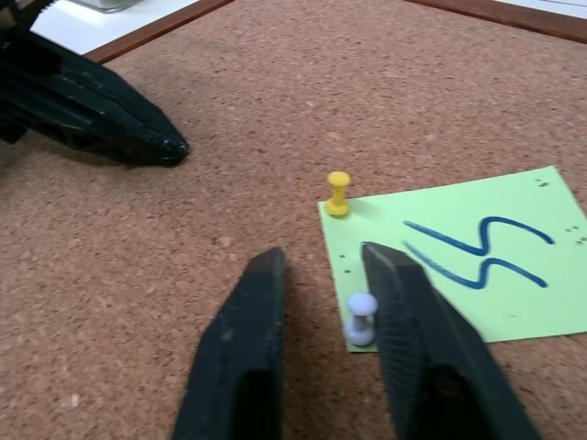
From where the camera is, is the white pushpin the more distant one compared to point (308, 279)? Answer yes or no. No.
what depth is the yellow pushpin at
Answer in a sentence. It's roughly 11.2 cm from the lens.
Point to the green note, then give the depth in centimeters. (458, 267), 10.3 cm
